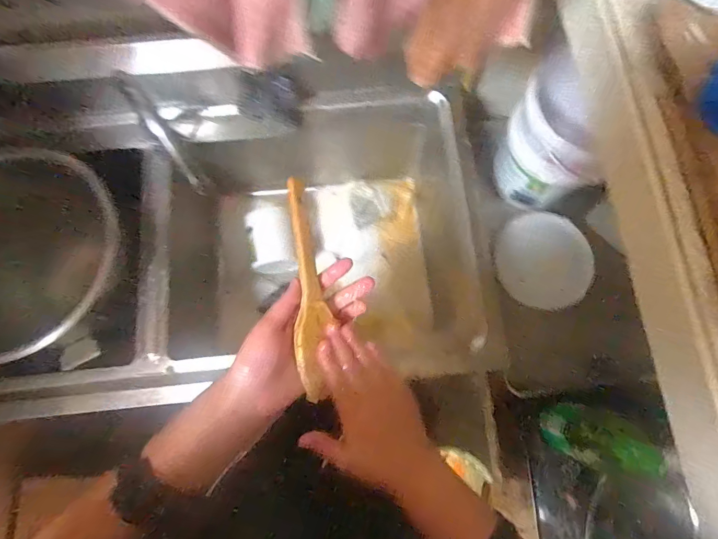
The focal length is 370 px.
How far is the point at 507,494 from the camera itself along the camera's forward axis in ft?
2.366

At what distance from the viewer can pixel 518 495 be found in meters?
0.711

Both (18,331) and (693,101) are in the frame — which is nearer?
(693,101)

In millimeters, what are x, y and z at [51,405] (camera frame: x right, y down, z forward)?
(-516, 229, 650)

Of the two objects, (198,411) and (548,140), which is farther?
(548,140)

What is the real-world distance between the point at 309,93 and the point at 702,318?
70.5cm

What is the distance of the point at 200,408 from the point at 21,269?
49.3cm

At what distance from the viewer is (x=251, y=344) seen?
335 millimetres

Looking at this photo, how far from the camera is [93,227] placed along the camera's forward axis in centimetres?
70.2

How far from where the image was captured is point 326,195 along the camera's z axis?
93.7 centimetres

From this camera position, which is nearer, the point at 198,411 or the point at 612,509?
the point at 198,411

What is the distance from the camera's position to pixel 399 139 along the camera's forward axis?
83.0cm

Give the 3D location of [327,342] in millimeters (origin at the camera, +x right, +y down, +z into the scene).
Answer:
(-29, 69, 358)

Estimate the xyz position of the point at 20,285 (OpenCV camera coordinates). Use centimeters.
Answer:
(-53.6, 2.6, 61.6)

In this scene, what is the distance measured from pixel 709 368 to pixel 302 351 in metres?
0.317

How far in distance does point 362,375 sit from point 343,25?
29.0 centimetres

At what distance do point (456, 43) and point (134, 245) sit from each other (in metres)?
0.660

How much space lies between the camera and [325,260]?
0.912m

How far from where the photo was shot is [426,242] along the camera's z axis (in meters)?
0.873

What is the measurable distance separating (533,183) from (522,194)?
5.2 cm

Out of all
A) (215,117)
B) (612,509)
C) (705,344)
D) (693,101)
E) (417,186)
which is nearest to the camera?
(705,344)

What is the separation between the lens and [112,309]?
68.9cm

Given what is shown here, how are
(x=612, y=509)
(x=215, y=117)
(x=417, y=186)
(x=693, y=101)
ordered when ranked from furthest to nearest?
(x=417, y=186) > (x=215, y=117) > (x=612, y=509) > (x=693, y=101)
